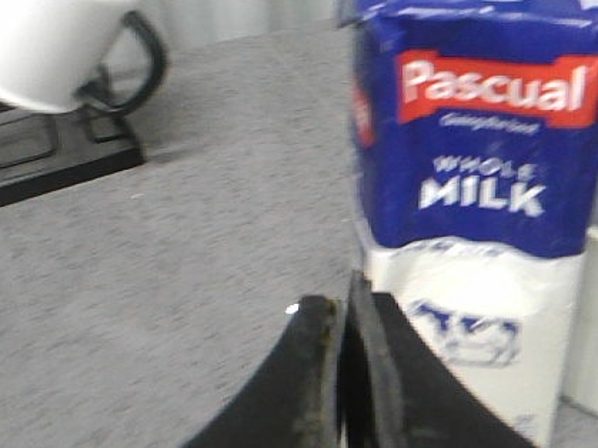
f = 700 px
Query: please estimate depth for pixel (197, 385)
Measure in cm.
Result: 33.3 centimeters
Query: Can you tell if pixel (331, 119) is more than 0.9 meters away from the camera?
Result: No
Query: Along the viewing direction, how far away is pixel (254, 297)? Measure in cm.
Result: 37.4 centimeters
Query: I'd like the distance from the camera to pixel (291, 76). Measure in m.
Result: 0.571 meters
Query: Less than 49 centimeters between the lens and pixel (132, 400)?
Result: Yes
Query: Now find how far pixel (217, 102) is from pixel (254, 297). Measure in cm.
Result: 22.1 centimeters
